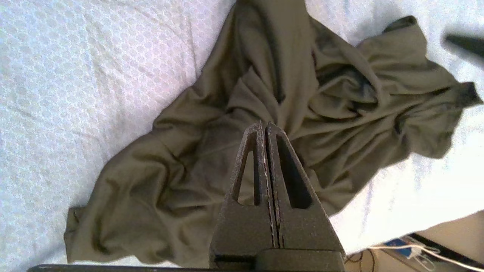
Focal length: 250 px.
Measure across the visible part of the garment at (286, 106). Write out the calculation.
True size: about 46.8 cm
Edge pixels: (67, 221), (423, 35)
Size in pixels = sqrt((423 - 67)^2 + (221 - 35)^2) = 402 px
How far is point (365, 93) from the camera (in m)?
0.232
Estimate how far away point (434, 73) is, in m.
0.358
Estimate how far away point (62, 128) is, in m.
0.204
